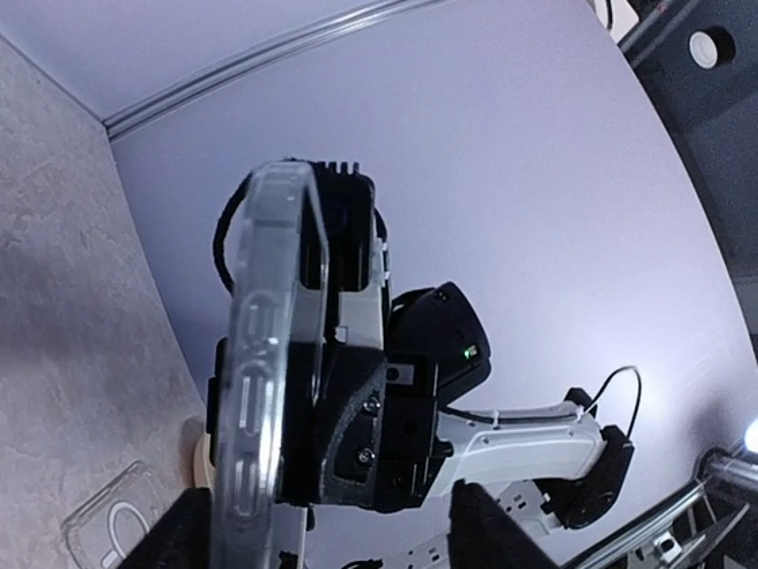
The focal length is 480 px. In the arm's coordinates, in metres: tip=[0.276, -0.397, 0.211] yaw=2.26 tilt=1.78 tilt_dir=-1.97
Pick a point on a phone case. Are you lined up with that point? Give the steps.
Phone case: at (265, 393)
Where the gripper would land if it went straight down: left of the picture
Gap right in the picture ≈ -0.031 m, ignoring height (the point only appears right of the landing spot because of the viewpoint)
Gap up in the picture ≈ -0.019 m
Picture right, in the arm's axes = (cos(yaw), sin(yaw)) = (cos(2.26), sin(2.26)) = (-0.636, 0.772)
Picture up, in the arm's axes = (-sin(yaw), cos(yaw)) = (-0.772, -0.636)
Move = gap right × picture right + gap up × picture up = -0.031 × (-0.636, 0.772) + (-0.019) × (-0.772, -0.636) = (0.034, -0.012) m
New position = tip + move = (0.276, -0.397) + (0.034, -0.012) = (0.310, -0.409) m
Distance to move = √(0.034² + (-0.012)²) = 0.036 m
Lined up (within 0.02 m)? 0.036 ≥ 0.02, so no
